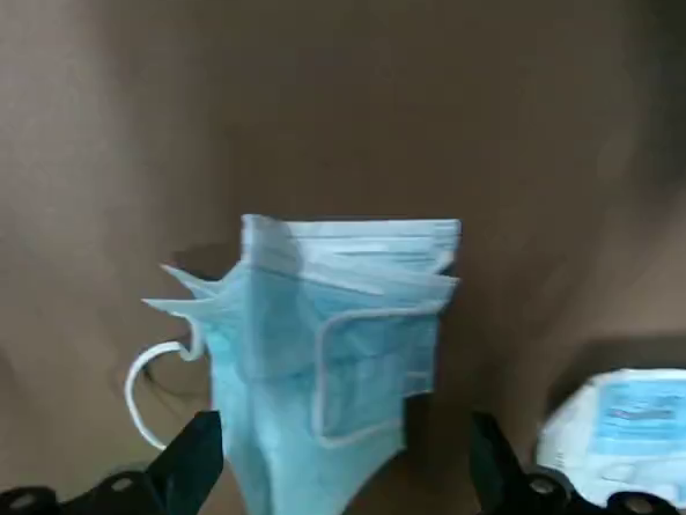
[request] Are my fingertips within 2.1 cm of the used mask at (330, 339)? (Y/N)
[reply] N
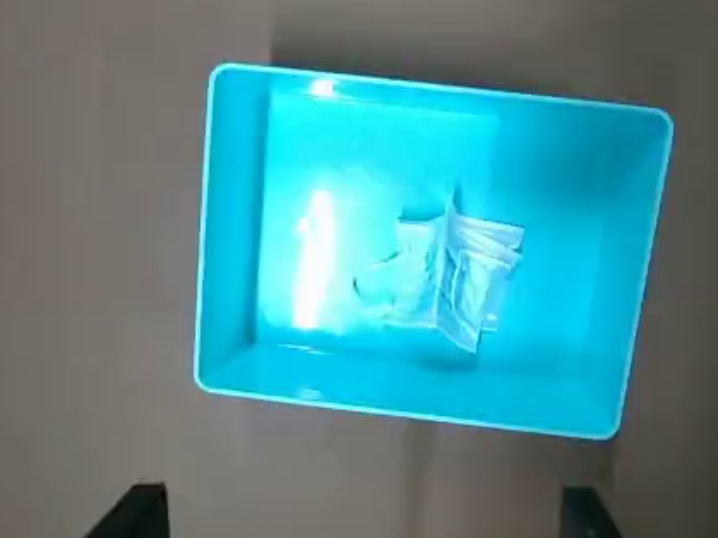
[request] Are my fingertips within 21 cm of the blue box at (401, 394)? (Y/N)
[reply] N
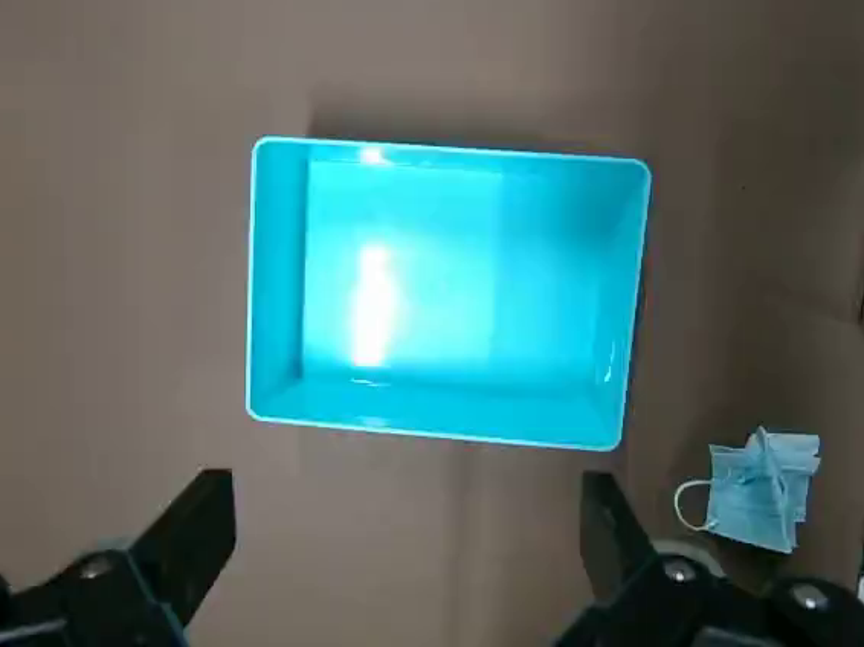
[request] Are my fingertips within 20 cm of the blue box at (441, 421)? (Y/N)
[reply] N
